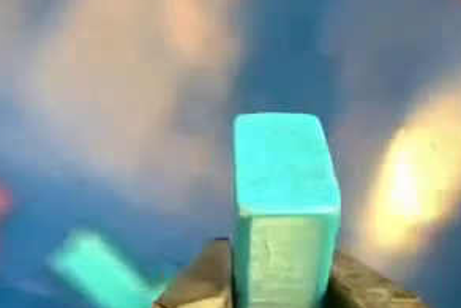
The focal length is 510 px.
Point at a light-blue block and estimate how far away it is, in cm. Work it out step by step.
Location: (281, 250)
Opposite edges: (234, 278), (328, 279)
Span in pixels = √((328 − 234)² + (279 − 278)²) = 94 px
Physical span ≈ 1.5 cm
Distance = focal length × physical span ÷ span in pixels = 510 × 1.5 ÷ 94 = 8.1 cm
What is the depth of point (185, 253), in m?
0.26
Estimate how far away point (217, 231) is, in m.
0.26
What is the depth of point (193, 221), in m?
0.26
